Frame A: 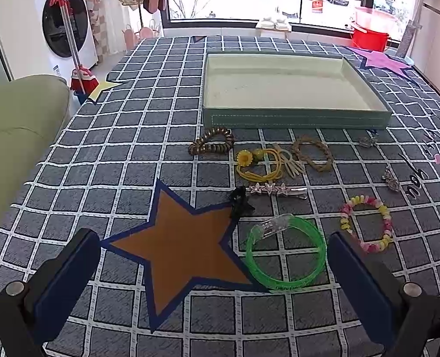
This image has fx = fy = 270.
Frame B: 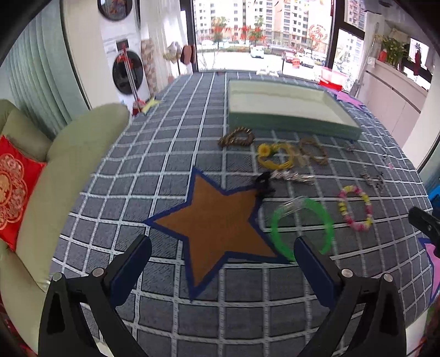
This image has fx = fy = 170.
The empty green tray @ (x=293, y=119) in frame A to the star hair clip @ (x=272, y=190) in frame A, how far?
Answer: 0.122 m
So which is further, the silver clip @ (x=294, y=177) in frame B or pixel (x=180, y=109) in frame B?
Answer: pixel (x=180, y=109) in frame B
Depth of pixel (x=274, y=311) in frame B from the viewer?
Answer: 0.121 m
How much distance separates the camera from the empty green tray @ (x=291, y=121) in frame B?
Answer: 0.261 m
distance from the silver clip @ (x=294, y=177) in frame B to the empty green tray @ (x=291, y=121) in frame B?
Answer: 0.117 m
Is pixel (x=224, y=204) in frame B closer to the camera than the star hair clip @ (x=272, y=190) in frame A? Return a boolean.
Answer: true
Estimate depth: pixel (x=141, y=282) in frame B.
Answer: 0.139 m
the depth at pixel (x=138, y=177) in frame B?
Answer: 0.224 m
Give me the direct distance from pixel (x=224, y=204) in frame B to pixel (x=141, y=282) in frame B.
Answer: 0.126 m
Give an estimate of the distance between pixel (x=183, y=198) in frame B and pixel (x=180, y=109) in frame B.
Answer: 0.242 m
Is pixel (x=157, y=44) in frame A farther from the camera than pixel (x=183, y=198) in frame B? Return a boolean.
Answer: true
